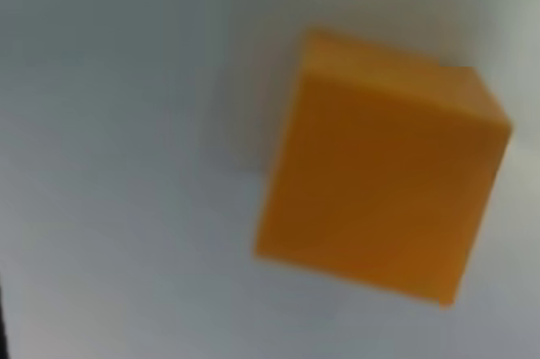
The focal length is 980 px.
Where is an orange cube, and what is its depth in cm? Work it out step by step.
Location: (394, 145)
Edge pixels: (284, 141), (488, 194)
Span in the image = sqrt((488 - 284)**2 + (194 - 141)**2) = 211 px
True span ~ 4.0 cm
Distance from the camera = focal length * true span / span in the image = 980 * 4.0 / 211 = 18.6 cm
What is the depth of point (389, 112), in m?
0.18
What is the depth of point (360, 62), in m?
0.20
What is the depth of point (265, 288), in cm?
23.6
